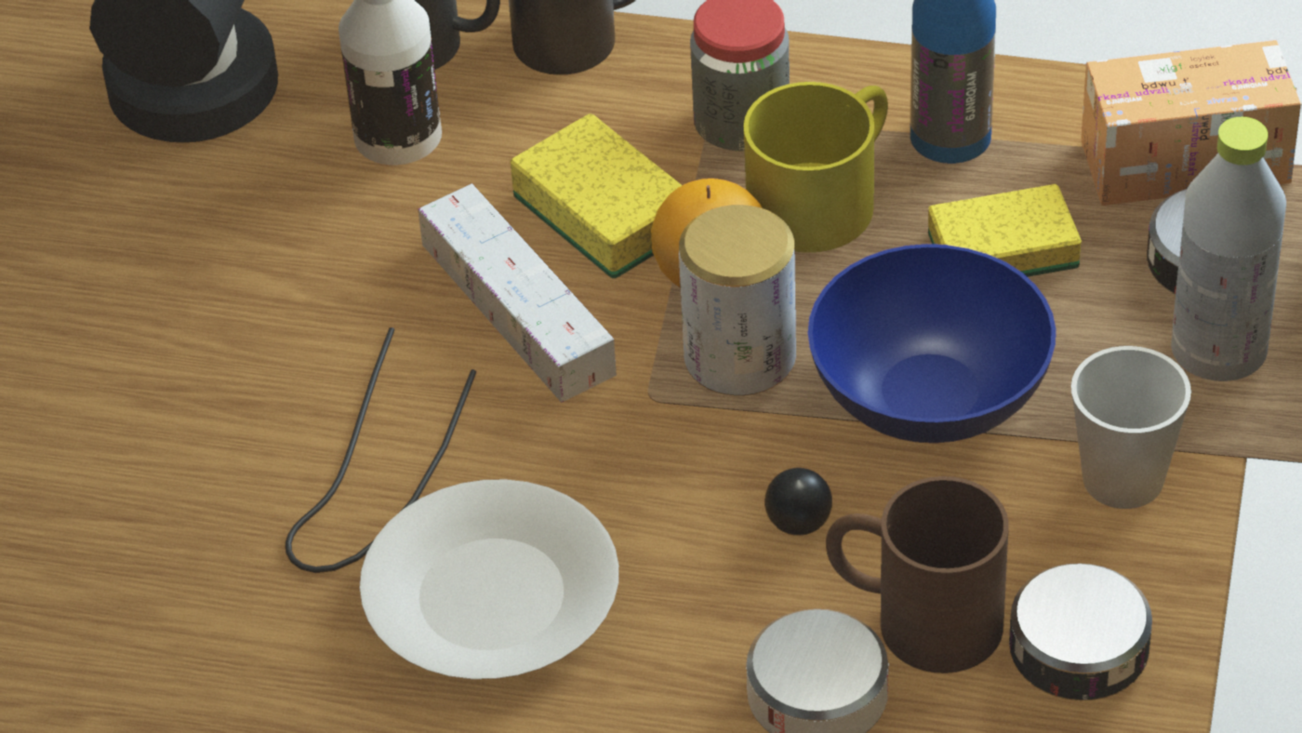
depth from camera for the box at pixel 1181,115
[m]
2.32

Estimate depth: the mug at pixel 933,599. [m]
2.05

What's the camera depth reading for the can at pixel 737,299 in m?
2.19

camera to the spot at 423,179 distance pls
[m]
2.42

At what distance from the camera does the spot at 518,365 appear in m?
2.29

